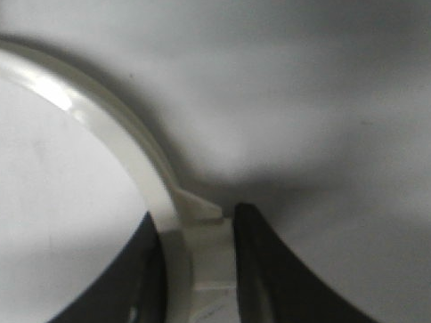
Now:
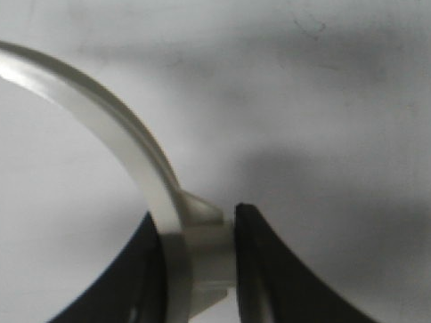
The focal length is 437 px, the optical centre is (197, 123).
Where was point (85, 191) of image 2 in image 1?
out of view
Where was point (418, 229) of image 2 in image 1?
hidden
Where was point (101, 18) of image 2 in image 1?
out of view
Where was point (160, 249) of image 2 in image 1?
on the gripper
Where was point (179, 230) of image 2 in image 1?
moved
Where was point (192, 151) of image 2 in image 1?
out of view
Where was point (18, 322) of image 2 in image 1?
out of view
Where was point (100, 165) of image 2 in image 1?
out of view
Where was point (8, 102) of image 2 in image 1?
out of view
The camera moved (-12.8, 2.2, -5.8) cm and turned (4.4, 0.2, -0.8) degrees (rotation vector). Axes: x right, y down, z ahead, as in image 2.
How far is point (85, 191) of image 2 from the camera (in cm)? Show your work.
Same point in image 1: out of view, so can't triangulate
Depth by eye ≈ 18.6 cm
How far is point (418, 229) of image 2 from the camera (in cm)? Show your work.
Same point in image 1: hidden, so can't triangulate
Depth by eye ≈ 18.8 cm
